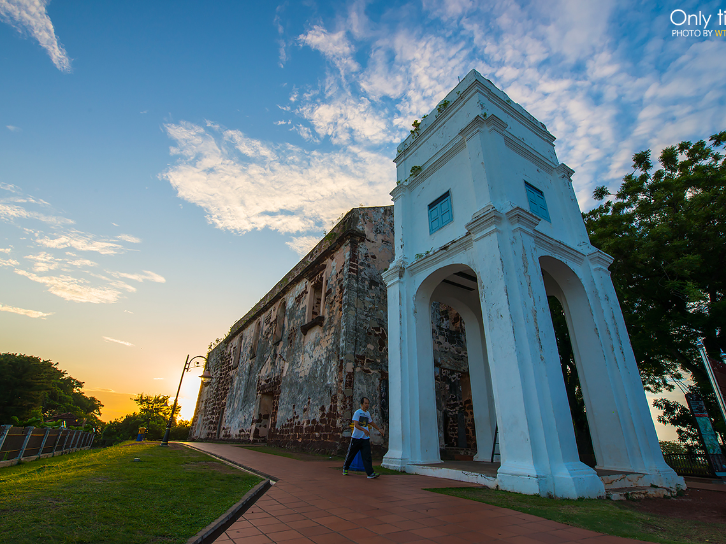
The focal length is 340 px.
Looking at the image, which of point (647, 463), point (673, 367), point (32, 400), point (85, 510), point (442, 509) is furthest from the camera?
point (32, 400)

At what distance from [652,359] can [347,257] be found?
10616 mm

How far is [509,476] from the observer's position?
4630mm

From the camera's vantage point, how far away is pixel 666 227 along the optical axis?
9612mm

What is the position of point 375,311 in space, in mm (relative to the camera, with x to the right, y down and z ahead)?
(362, 1199, 10308)

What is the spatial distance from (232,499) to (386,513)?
1.59 meters

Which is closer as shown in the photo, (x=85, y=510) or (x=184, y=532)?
(x=184, y=532)

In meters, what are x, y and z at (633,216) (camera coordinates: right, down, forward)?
(8.83, -1.80, 11.26)

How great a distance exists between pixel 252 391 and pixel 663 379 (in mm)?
16676

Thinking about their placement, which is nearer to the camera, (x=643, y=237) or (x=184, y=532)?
(x=184, y=532)

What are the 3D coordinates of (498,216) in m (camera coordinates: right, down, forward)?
(2.39, -0.97, 6.06)

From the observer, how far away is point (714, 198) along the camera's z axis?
9.69 meters

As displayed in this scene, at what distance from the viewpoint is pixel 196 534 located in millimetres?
2415

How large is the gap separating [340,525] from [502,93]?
30.8 ft

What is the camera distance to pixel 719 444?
29.5 feet

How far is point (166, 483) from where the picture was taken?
14.2 feet

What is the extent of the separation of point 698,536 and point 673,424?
13061 millimetres

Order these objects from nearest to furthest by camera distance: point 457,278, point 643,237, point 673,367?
point 457,278 → point 643,237 → point 673,367

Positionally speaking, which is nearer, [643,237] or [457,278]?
[457,278]

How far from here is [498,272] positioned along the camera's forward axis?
574 cm

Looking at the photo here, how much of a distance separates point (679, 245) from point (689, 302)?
195 cm

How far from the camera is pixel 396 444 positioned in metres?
6.74

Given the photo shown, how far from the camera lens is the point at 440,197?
806 centimetres
